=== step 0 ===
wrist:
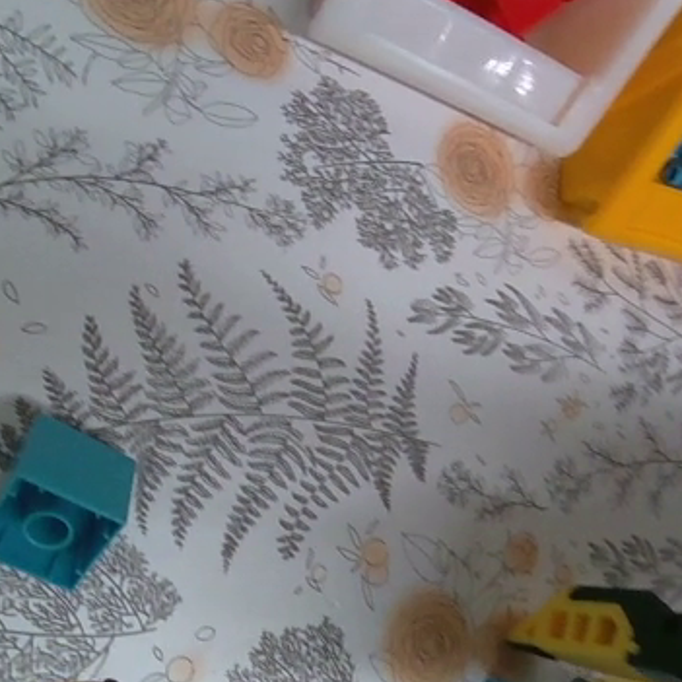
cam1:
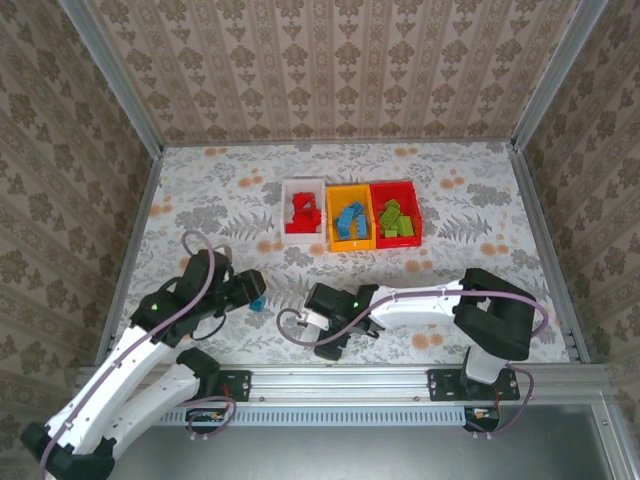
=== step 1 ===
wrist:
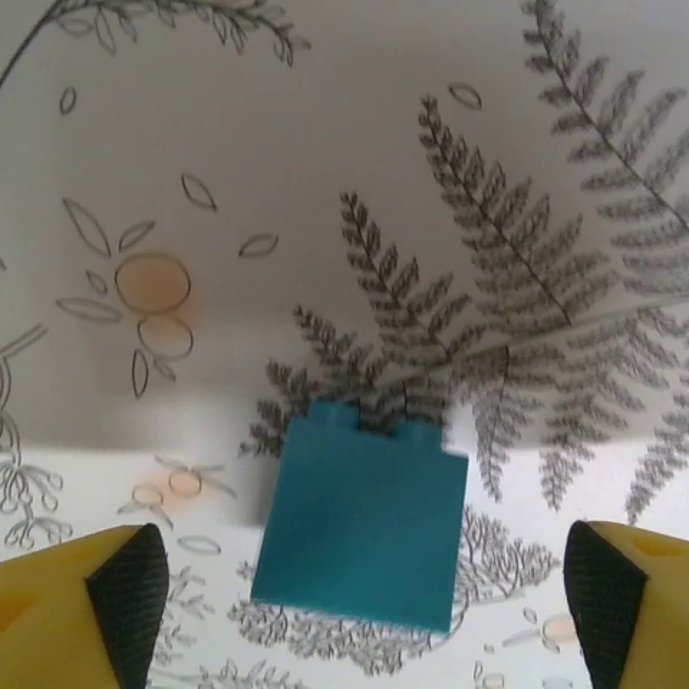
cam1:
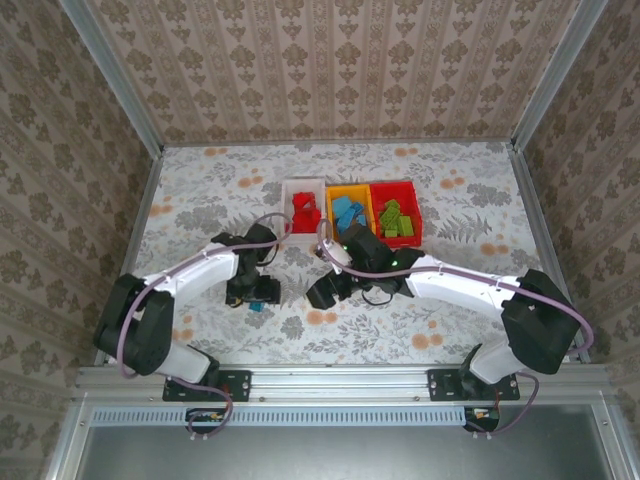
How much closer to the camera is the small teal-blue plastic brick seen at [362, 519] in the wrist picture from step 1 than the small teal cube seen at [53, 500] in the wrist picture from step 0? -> 0.112 m.
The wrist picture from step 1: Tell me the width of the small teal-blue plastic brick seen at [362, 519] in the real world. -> 0.032 m.
